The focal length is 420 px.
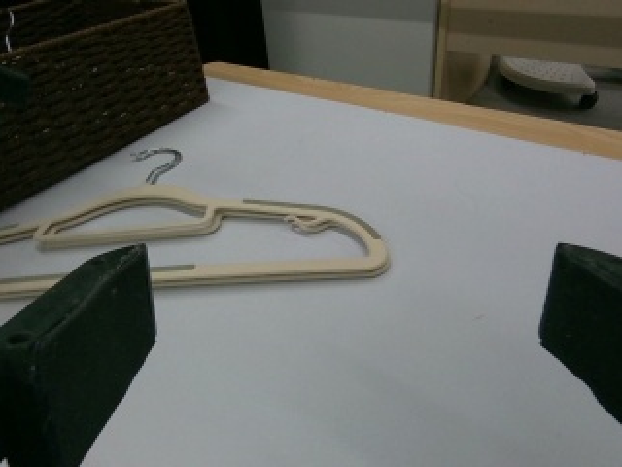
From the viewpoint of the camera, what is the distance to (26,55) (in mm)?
373

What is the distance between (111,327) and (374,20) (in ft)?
5.211

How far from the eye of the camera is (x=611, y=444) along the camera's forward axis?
19.4cm

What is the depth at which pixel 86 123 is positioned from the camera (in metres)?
0.434

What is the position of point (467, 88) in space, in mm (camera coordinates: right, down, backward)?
(640, -593, -1726)

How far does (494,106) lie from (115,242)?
5.750ft

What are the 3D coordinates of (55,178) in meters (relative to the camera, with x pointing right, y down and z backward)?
(-0.259, -0.056, -0.425)

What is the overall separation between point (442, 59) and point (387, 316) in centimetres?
140.6

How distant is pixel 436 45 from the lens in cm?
141.7

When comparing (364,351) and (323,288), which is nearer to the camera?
(364,351)

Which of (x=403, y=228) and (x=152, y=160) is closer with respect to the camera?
(x=403, y=228)

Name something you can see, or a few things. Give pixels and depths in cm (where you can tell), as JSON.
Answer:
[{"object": "hanger", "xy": [187, 220]}, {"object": "basket wall", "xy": [41, 88], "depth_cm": 39.1}]

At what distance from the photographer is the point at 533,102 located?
5.654 ft

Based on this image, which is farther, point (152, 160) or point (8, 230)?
point (152, 160)

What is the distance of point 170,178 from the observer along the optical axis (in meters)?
0.418

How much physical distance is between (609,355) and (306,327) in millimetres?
197

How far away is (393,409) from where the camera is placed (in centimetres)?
21.7

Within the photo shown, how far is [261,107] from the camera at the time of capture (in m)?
0.520
